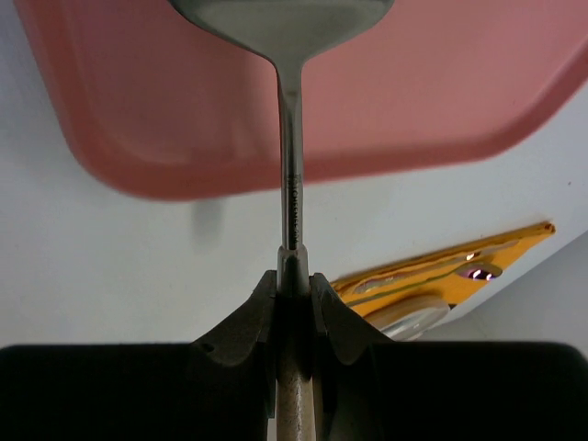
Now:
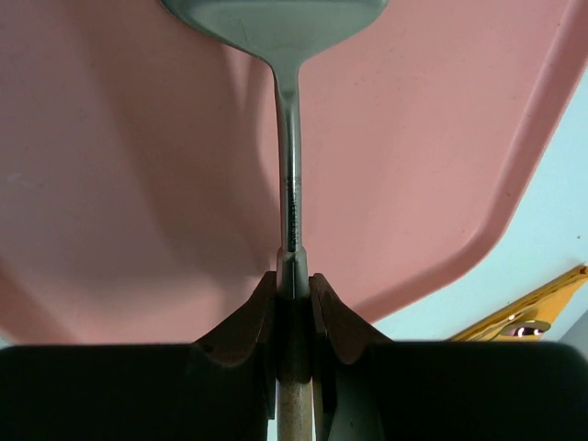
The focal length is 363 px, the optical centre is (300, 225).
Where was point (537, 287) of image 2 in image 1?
[508, 230]
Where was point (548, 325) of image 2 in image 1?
[500, 271]
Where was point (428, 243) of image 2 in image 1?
[486, 97]
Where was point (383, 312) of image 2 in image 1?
[412, 167]
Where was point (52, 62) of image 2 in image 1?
out of view
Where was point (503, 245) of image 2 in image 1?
[524, 151]
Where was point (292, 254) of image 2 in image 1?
moved
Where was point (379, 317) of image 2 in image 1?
[407, 170]
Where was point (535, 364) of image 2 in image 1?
on the gripper
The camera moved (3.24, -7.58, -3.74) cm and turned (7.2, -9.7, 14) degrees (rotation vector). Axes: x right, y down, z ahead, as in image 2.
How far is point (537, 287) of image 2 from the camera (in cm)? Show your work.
In image 1: (508, 230)
Lens distortion: small
With the camera's turn undone = (508, 230) rotated by (-7.2, 9.7, -14) degrees = (599, 214)
Shift in y = 214 − 287 = -73 px
Pixels from centre = 214 − 225 = -11 px
Depth = (focal length × move down − pixels from centre × move ahead) ÷ shift = (363 × (-7.58) − (-11) × (-3.74)) ÷ (-73) = (-2751.54 − 41.14) ÷ (-73) = -2792.68 ÷ (-73) = 38.3 cm
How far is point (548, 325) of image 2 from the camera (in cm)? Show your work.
In image 1: (500, 271)
Lens distortion: small
With the camera's turn undone = (500, 271) rotated by (-7.2, 9.7, -14) degrees = (605, 261)
Shift in y = 261 − 325 = -64 px
Pixels from centre = 261 − 225 = 36 px
Depth = (focal length × move down − pixels from centre × move ahead) ÷ shift = (363 × (-7.58) − 36 × (-3.74)) ÷ (-64) = (-2751.54 − (-134.64)) ÷ (-64) = -2616.9 ÷ (-64) = 40.9 cm
